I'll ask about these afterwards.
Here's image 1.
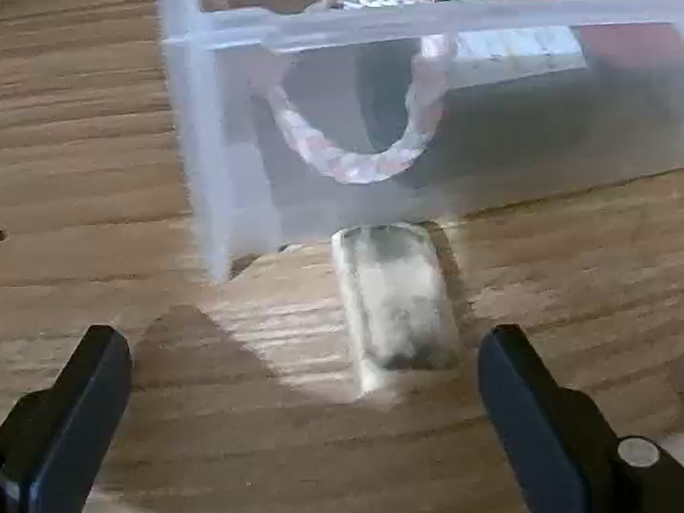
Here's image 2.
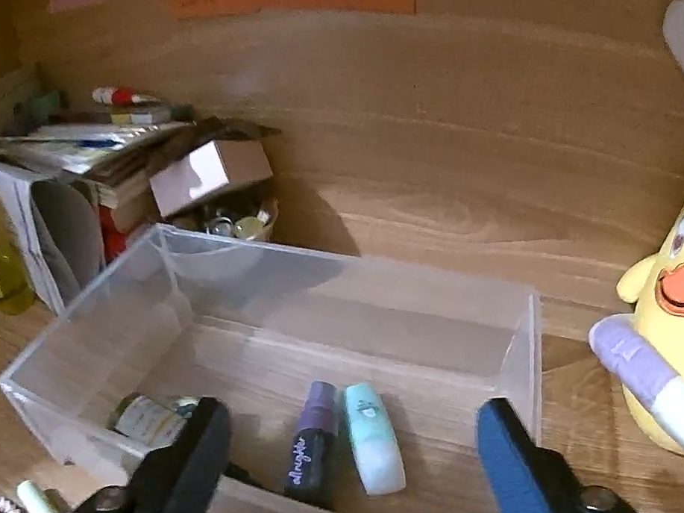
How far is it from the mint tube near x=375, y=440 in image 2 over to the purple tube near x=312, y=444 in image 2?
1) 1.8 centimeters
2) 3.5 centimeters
2)
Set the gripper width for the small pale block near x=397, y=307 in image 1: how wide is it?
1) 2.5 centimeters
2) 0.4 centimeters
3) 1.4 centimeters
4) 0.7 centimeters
1)
